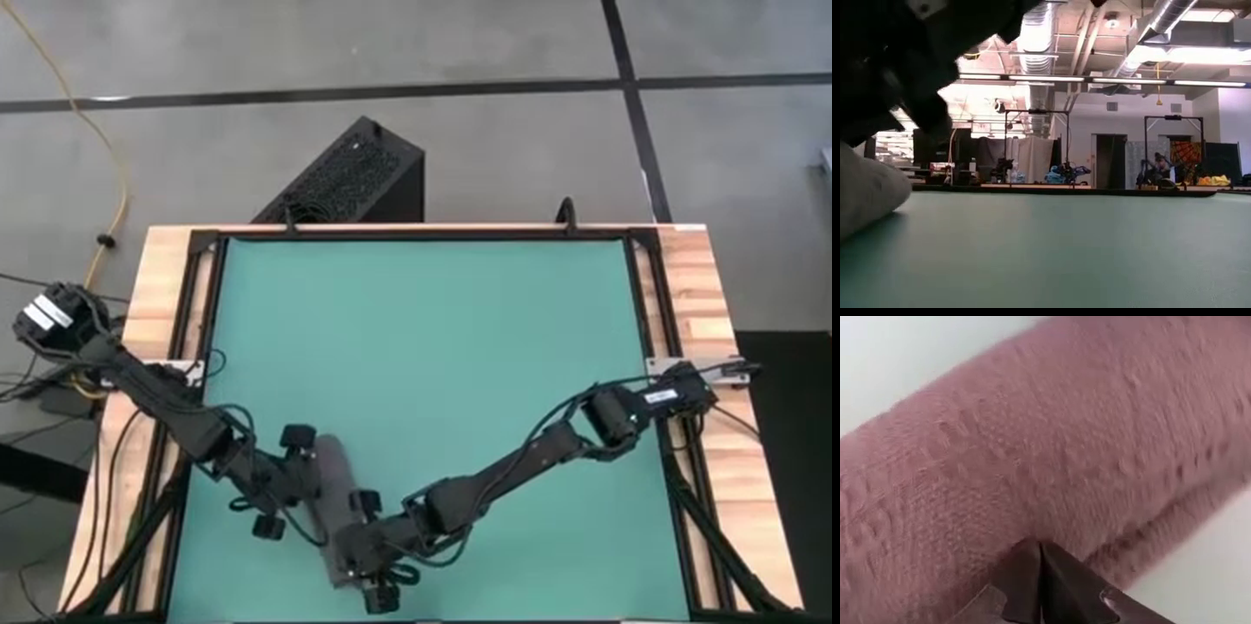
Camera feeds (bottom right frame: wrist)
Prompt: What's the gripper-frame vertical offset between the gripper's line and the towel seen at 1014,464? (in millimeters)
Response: 28 up

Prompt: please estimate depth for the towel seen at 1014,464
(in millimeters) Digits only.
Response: 109

